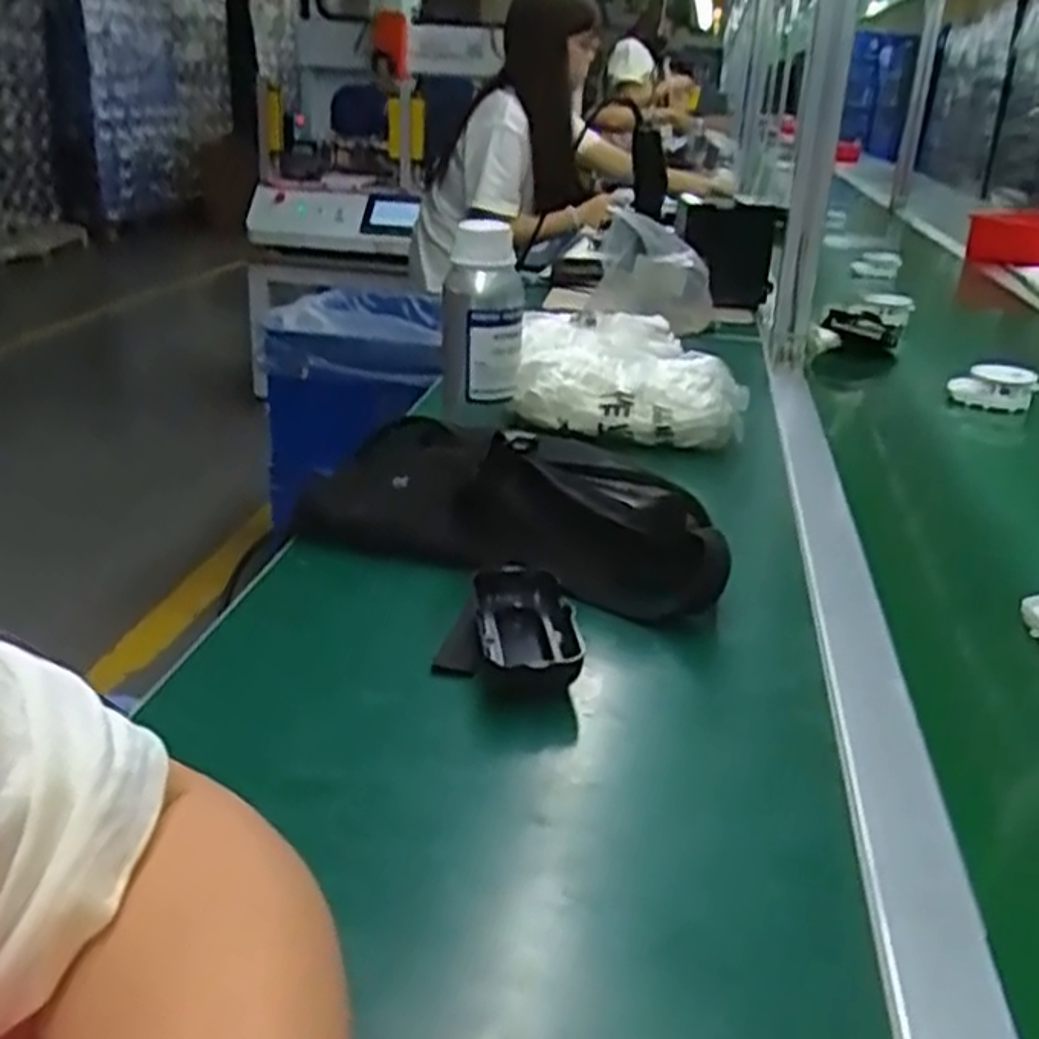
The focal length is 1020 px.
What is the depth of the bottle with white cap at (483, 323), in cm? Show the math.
Endpoints: (483, 219), (483, 426)
Physical span: about 19.9 cm
Apparent span = 426 - 219 = 207 px
Depth = focal length * physical span / apparent span = 1020 * 19.9 / 207 = 98.1 cm
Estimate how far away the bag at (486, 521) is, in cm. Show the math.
Endpoints: (314, 479), (726, 580)
Physical span: about 29.9 cm
Apparent span = sqrt((726 - 314)^2 + (580 - 479)^2) = 424 px
Depth = focal length * physical span / apparent span = 1020 * 29.9 / 424 = 71.9 cm
